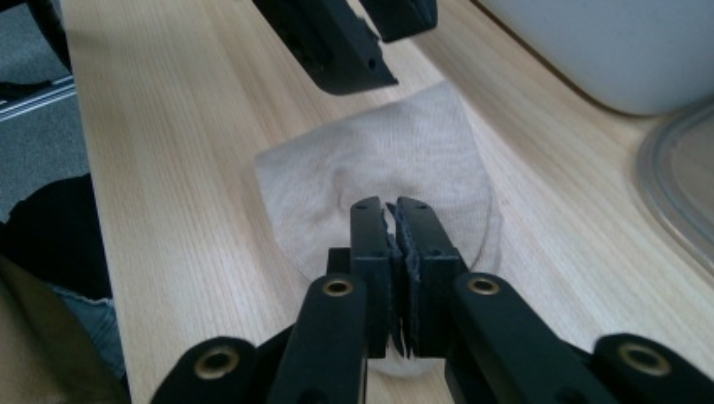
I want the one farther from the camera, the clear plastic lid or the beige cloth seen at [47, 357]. The beige cloth is further away.
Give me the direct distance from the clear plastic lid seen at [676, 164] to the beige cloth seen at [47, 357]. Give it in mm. About 297 millimetres.
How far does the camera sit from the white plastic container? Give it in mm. Approximately 140 millimetres.
